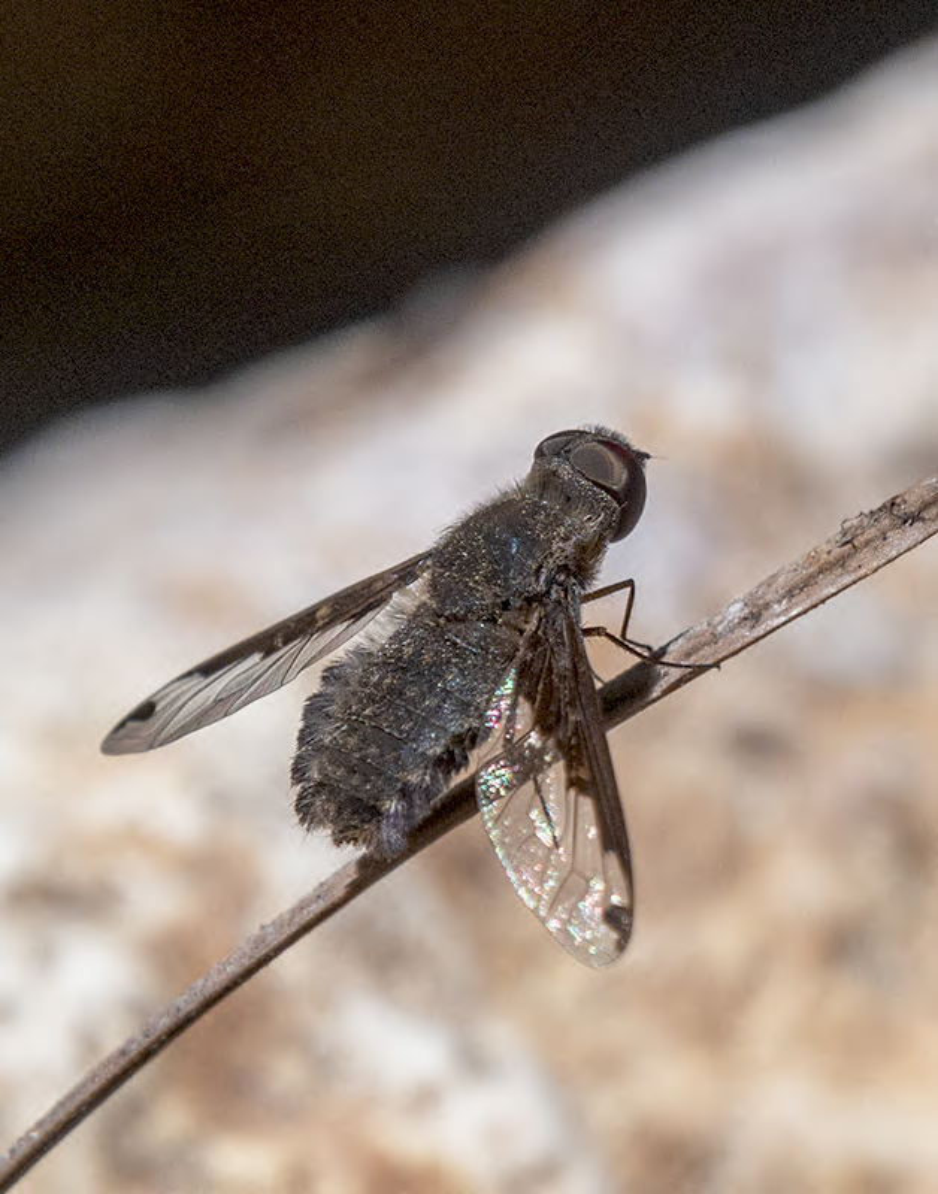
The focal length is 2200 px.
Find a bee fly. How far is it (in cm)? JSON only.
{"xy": [460, 691], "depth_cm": 5.1}
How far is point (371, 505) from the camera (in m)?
0.072
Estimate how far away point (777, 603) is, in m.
0.045
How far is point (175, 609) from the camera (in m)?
0.068
